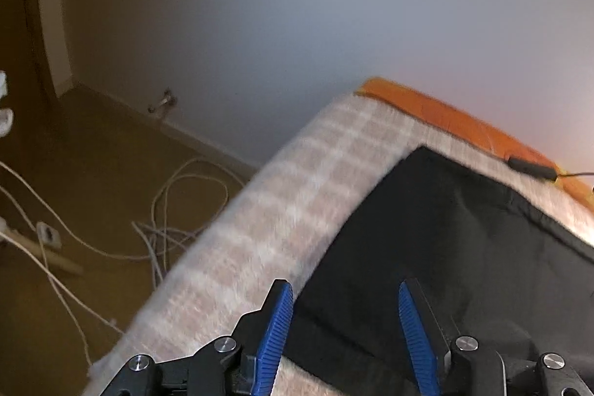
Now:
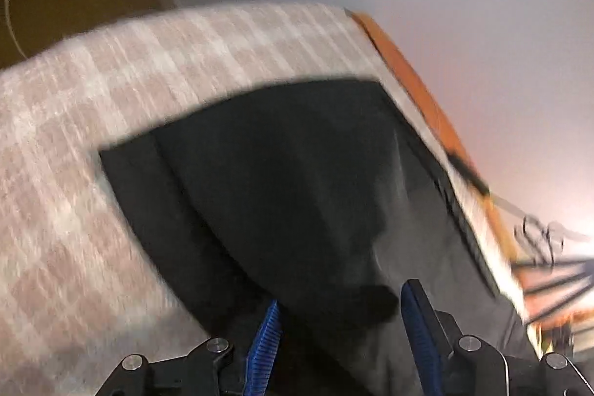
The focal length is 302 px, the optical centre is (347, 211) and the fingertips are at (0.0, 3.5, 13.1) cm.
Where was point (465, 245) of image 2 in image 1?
[556, 239]
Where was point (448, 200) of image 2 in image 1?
[525, 212]
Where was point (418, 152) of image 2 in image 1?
[483, 192]
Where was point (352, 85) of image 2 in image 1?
[401, 167]
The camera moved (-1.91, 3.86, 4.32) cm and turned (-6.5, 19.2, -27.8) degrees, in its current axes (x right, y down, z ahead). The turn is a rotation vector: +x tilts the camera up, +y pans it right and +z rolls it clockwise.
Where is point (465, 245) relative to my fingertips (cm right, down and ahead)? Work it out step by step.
In image 1: (556, 239)
Lens distortion: too large to triangulate
Depth by eye ~ 23.4 cm
Right of the camera ~ 9.7 cm
Down from the camera ~ 2.8 cm
From the fingertips = (right, down, depth) - fingertips = (9.7, 2.8, 23.4) - (0.0, 3.5, 13.1) = (9.7, -0.7, 10.3) cm
Between the fingers? no
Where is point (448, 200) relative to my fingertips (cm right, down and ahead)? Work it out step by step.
In image 1: (525, 212)
Lens distortion: too large to triangulate
Depth by eye ~ 23.4 cm
Right of the camera ~ 8.2 cm
Down from the camera ~ -0.9 cm
From the fingertips = (right, down, depth) - fingertips = (8.2, -0.9, 23.4) - (0.0, 3.5, 13.1) = (8.2, -4.4, 10.3) cm
Between the fingers? no
